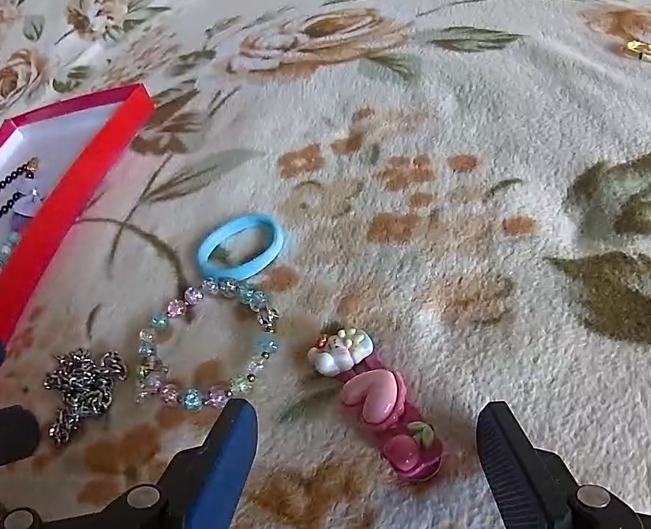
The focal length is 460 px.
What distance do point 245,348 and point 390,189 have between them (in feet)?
0.307

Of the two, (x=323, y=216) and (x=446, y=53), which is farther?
(x=446, y=53)

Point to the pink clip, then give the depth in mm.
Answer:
(384, 412), 124 mm

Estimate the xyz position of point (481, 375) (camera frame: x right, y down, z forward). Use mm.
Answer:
(48, 34, 131)

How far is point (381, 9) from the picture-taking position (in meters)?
0.326

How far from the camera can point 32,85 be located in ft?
1.733

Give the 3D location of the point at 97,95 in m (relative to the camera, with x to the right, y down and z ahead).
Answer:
(-0.204, -0.151, 0.347)

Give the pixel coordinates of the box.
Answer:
[41, 234]

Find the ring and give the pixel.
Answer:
(241,246)

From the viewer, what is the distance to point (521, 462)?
0.081 meters

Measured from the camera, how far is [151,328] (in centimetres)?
18.9

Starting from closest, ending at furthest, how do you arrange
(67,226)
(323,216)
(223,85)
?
1. (323,216)
2. (67,226)
3. (223,85)

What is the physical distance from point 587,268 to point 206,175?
0.204m

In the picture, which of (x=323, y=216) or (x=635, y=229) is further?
(x=323, y=216)

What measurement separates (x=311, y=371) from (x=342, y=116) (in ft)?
0.506

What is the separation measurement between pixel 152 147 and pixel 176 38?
0.681ft

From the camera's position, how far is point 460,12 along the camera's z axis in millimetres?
295

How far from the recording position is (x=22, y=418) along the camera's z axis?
12.2 centimetres

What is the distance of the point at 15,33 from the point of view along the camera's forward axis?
51.3 centimetres

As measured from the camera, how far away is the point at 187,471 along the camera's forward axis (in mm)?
85
